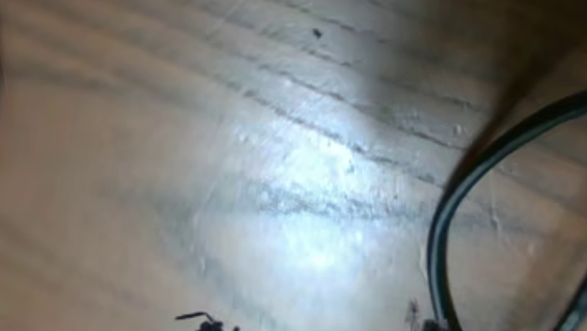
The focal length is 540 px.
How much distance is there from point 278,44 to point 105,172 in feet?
0.236

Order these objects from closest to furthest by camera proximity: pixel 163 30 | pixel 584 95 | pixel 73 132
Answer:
pixel 584 95, pixel 163 30, pixel 73 132

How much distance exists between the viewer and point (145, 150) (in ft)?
0.538

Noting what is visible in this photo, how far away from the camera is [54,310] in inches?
8.02

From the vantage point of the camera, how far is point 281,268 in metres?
0.166

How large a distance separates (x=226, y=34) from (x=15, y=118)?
80 mm

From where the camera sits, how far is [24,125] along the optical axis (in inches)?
6.83

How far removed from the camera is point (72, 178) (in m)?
0.176

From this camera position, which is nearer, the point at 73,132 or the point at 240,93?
the point at 240,93

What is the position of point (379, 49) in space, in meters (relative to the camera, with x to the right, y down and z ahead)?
(0.021, -0.028, 0.132)

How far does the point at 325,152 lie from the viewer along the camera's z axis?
0.482 ft

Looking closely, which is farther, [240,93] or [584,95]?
[240,93]

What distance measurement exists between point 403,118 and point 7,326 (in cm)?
18.0

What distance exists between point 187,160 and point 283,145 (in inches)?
1.22

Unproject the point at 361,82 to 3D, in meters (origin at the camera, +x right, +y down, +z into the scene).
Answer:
(0.017, -0.021, 0.137)

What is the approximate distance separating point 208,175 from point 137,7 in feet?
0.165

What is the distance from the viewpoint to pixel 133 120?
0.528ft

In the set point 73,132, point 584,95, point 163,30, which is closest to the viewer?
point 584,95

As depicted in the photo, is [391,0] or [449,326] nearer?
[391,0]

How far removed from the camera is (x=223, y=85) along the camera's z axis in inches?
5.83

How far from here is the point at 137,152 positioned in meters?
0.165

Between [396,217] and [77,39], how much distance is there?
4.07 inches

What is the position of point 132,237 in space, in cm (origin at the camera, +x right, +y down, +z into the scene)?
(-5.3, 2.4, 17.9)
